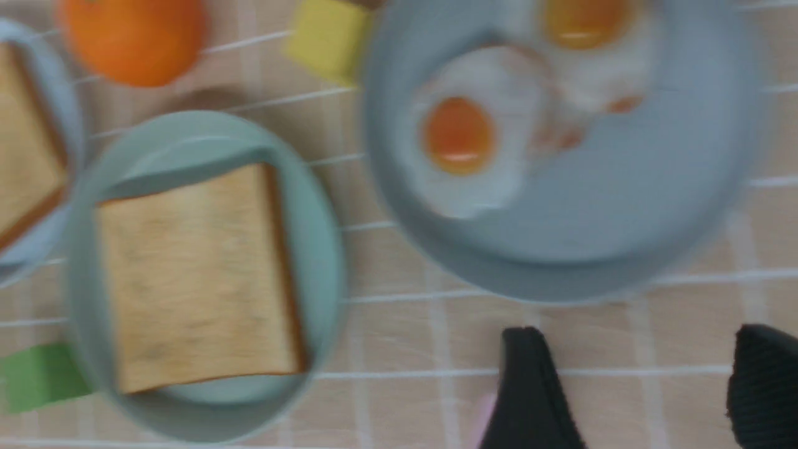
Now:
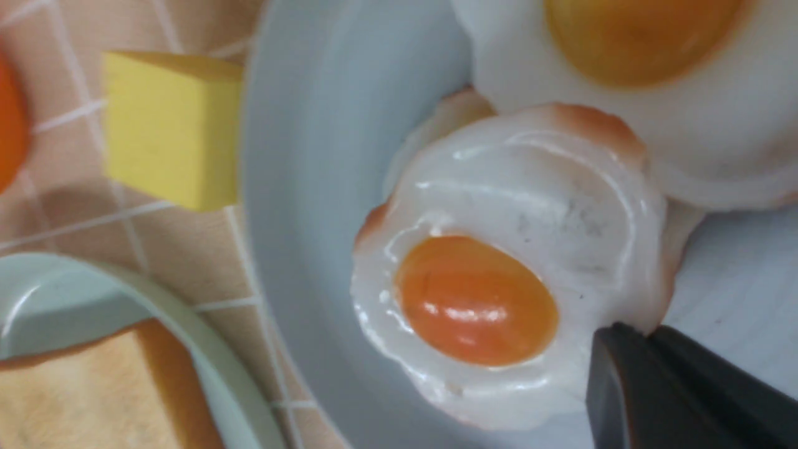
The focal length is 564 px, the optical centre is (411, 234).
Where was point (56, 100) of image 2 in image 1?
[226, 35]
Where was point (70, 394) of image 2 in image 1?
[186, 213]
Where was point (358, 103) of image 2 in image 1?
[427, 41]
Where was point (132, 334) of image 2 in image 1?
[253, 167]
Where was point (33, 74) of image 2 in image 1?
[215, 19]
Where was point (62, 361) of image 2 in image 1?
[189, 188]
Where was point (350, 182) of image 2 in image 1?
[414, 82]
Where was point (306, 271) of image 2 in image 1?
[379, 129]
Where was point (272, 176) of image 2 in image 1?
[374, 70]
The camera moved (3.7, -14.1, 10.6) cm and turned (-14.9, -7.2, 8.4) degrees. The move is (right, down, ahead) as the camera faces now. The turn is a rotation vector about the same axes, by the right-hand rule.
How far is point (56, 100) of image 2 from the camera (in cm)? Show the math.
Same point in image 1: (226, 35)
Lens distortion: small
With the camera's turn undone = (226, 35) rotated by (14.9, 7.2, -8.4) degrees = (243, -110)
Shift in y = -110 − 100 = -210 px
Pixels from centre = -110 − 234 = -344 px
Depth = (focal length × move down − pixels from centre × move ahead) ÷ shift = (564 × (-14.1) − (-344) × 10.6) ÷ (-210) = (-7952.4 − (-3646.4)) ÷ (-210) = -4306 ÷ (-210) = 20.5 cm
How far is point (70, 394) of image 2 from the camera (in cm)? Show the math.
Same point in image 1: (186, 213)
Lens distortion: small
With the camera's turn undone = (186, 213) rotated by (14.9, 7.2, -8.4) degrees = (247, 94)
Shift in y = 94 − 394 = -300 px
Pixels from centre = 94 − 234 = -140 px
Depth = (focal length × move down − pixels from centre × move ahead) ÷ shift = (564 × (-14.1) − (-140) × 10.6) ÷ (-300) = (-7952.4 − (-1484)) ÷ (-300) = -6468.4 ÷ (-300) = 21.6 cm
